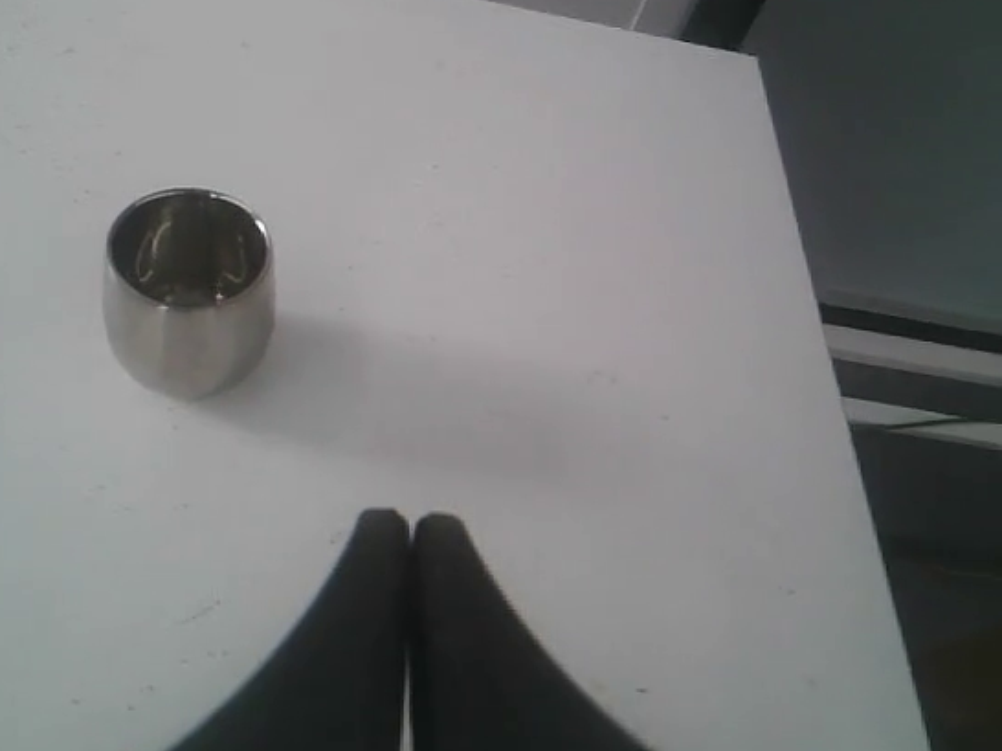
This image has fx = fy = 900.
From the lens, the small steel cup is about 40.9 centimeters away.
The width across the small steel cup works out to 7.0 centimeters.
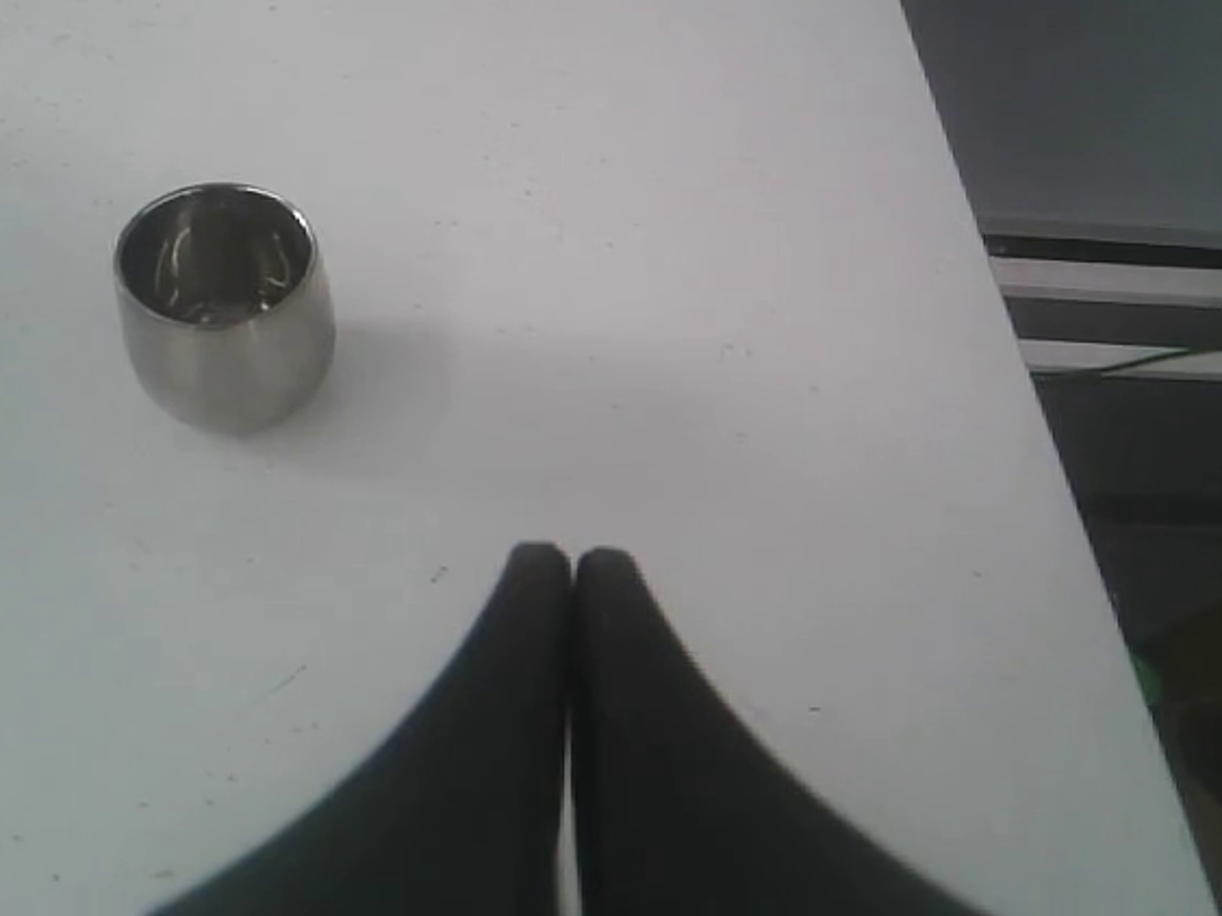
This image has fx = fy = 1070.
From the lens, the small steel cup is about 40.9 centimeters away.
